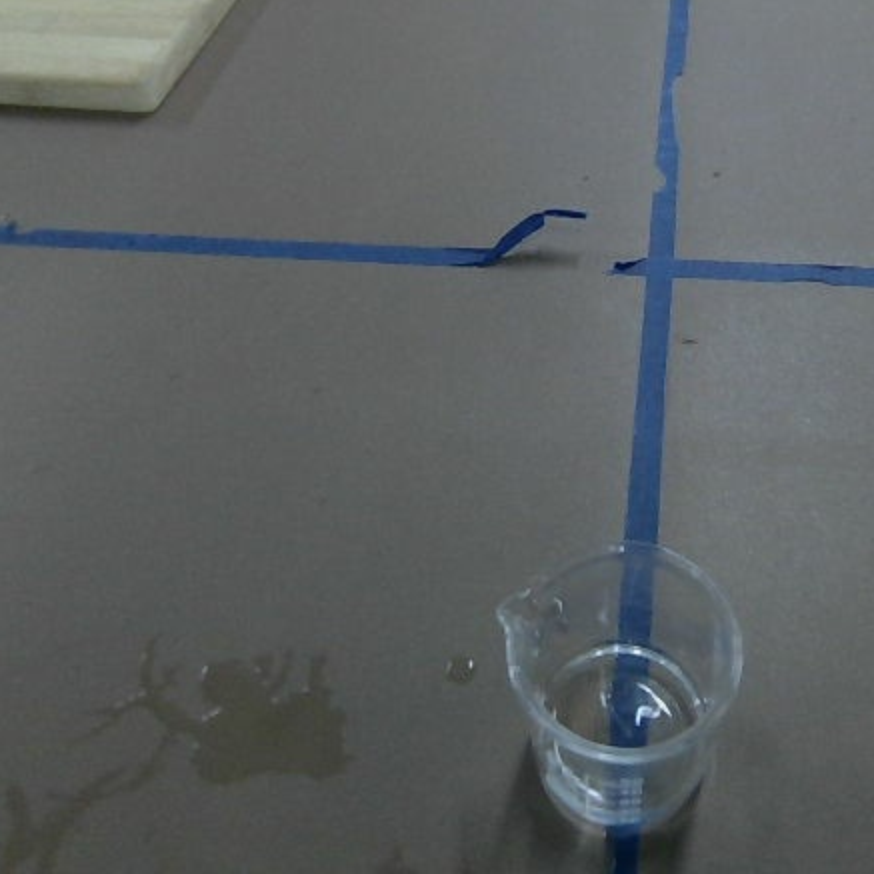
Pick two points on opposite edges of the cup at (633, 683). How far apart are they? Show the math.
Real size ≈ 7.3 cm
Opposite edges: (592, 557), (675, 812)
Size in the image = √((675 - 592)² + (812 - 557)²) = 268 px
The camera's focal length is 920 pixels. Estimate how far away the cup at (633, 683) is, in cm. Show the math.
Distance = focal length · real size / size in the image = 920 · 7.3 / 268 = 25.1 cm
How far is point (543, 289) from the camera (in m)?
0.35
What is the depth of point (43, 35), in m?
0.44
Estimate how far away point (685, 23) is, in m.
0.46
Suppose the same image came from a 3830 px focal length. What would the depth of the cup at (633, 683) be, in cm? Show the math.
Distance = focal length · real size / size in the image = 3830 · 7.3 / 268 = 104.3 cm
